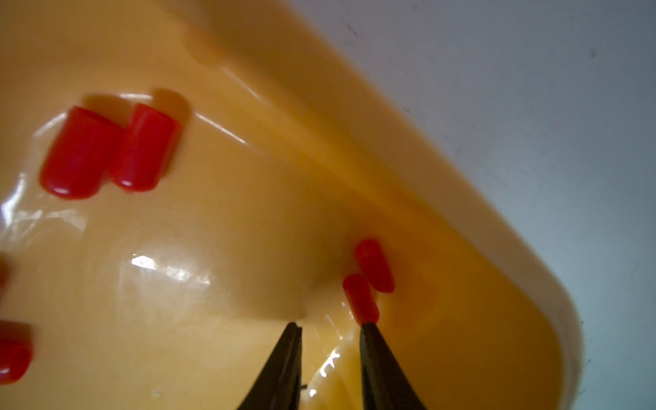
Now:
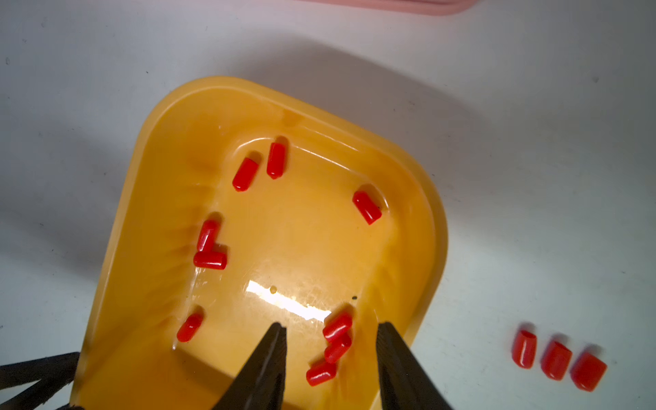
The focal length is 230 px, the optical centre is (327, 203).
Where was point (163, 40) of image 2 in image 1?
out of view
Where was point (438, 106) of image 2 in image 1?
[403, 43]
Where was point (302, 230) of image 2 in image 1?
[116, 284]
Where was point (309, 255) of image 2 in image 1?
[142, 326]
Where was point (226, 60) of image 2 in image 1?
out of view
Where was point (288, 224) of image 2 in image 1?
[75, 276]
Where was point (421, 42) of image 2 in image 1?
out of view
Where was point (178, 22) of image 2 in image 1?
out of view
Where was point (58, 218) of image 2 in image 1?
out of view
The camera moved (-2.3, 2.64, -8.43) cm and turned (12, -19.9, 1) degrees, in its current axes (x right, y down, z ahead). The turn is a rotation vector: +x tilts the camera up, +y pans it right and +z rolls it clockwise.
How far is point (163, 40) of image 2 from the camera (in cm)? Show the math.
Same point in image 1: out of view, so can't triangulate
Estimated depth ≈ 17.6 cm
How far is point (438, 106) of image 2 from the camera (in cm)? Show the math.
Same point in image 1: (403, 43)
Lens distortion: small, but non-square pixels can throw off triangulation
Estimated depth ≈ 16.3 cm
